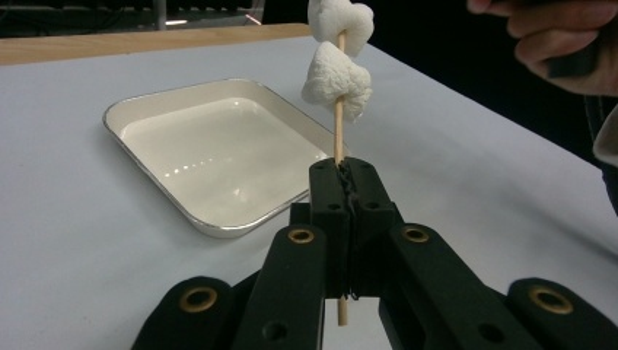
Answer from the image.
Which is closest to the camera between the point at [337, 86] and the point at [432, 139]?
point at [337, 86]
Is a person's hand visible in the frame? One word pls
Yes
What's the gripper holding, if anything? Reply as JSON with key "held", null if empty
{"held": "wooden skewer"}
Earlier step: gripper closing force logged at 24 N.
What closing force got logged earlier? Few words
24 N
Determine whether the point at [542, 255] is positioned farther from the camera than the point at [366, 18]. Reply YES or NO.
YES
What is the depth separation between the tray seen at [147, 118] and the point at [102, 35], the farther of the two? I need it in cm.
12.9
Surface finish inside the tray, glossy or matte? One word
Glossy
